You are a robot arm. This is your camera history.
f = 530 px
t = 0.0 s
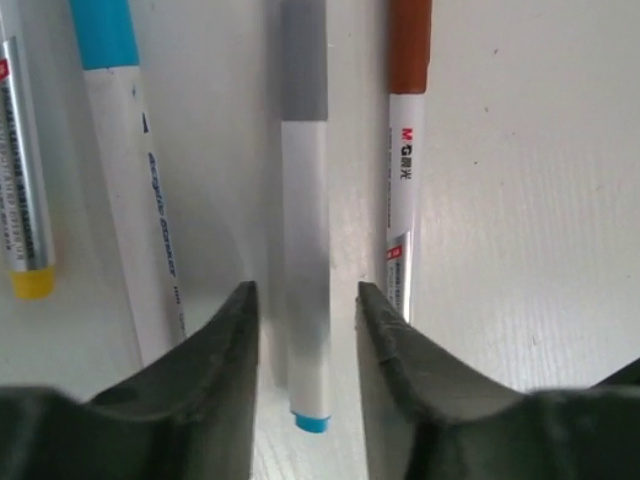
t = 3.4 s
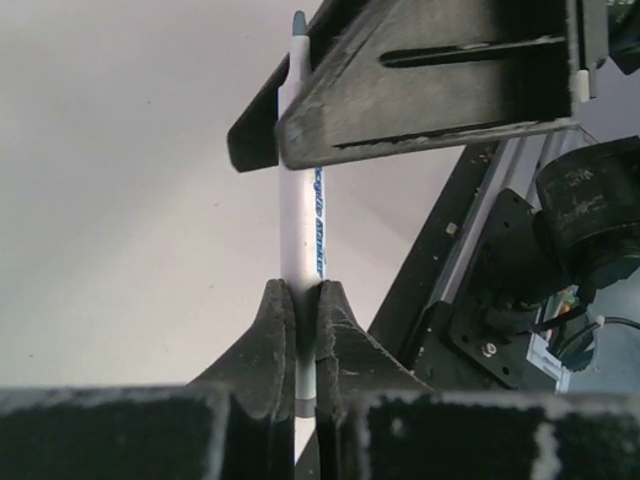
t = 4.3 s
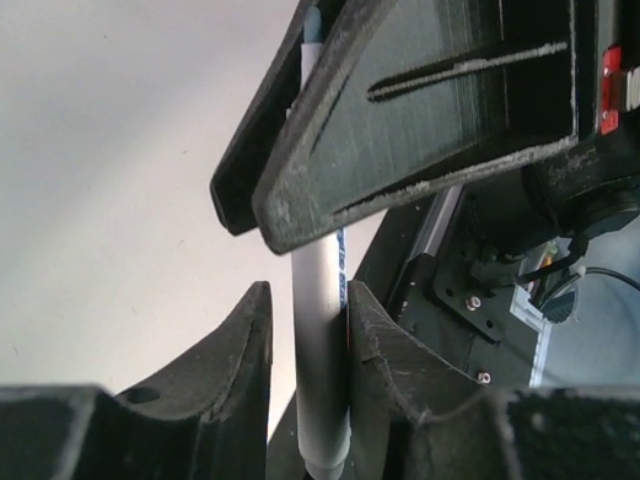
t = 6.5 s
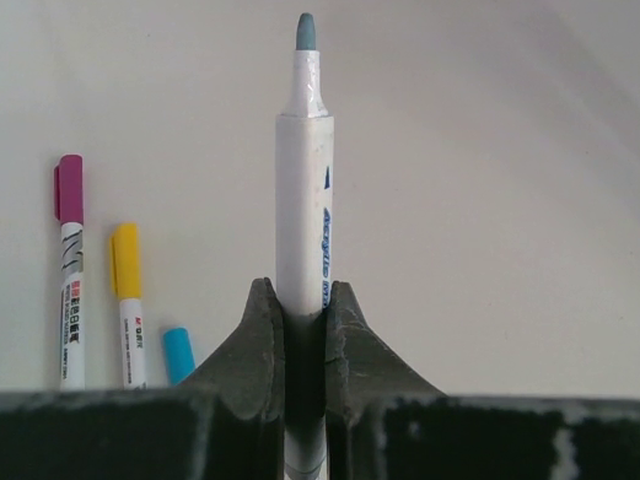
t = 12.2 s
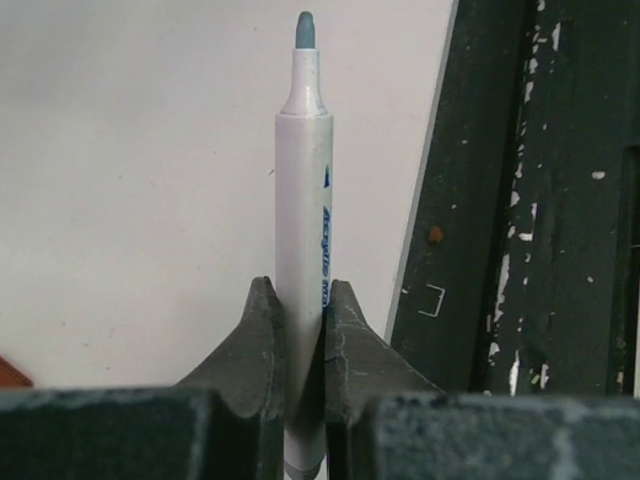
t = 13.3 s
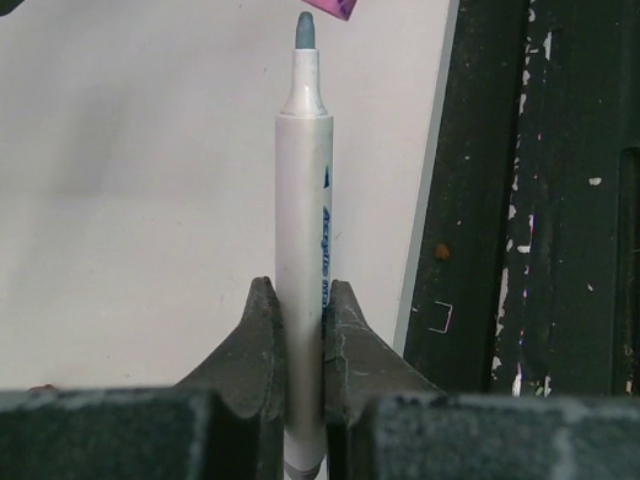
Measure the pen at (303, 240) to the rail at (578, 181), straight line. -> 14.7 cm
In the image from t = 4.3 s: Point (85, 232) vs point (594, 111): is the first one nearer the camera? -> No
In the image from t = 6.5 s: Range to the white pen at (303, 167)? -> 10.9 cm
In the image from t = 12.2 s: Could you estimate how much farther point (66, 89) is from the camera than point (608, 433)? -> 27.7 cm
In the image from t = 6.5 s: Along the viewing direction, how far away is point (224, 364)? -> 8.7 cm
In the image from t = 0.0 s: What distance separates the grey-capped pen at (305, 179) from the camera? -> 15.0 cm
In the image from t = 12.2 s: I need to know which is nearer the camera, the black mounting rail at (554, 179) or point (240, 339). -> Point (240, 339)
